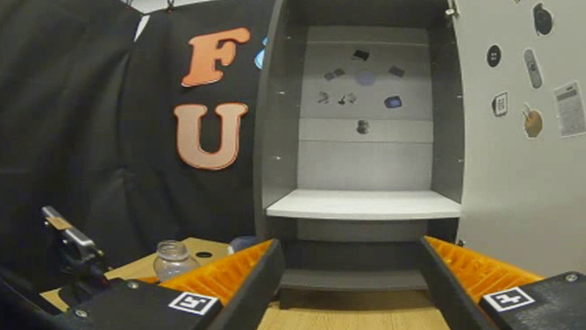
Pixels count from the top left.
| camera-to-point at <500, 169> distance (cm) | 30.6 |
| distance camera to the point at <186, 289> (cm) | 10.0 |
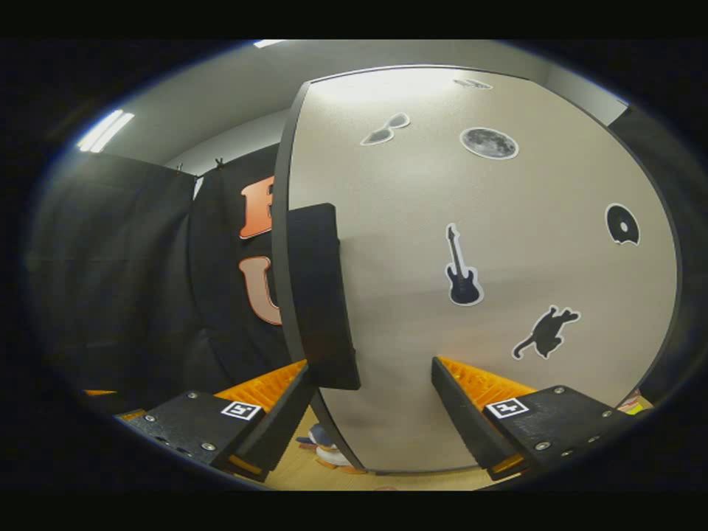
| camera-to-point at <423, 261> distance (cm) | 15.3 |
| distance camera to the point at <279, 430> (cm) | 7.5 |
